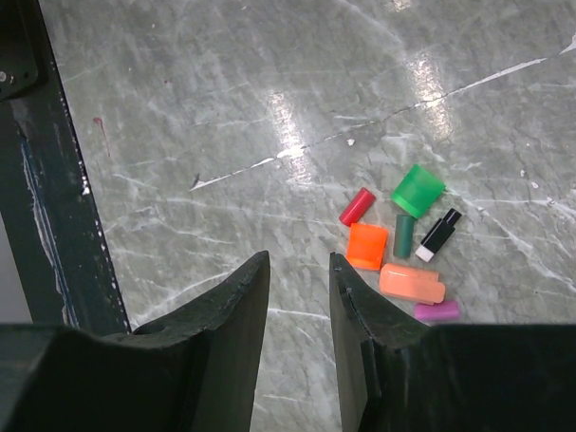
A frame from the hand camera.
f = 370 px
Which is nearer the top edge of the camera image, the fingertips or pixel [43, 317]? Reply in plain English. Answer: The fingertips are nearer the top of the camera image than pixel [43, 317].
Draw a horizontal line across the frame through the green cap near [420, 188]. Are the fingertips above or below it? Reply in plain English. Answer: The fingertips appear below the green cap near [420, 188] in the frame.
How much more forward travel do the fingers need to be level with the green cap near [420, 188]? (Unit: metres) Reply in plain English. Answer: About 0.099m, forward only.
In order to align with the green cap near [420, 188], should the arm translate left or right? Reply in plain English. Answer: Looks like right.
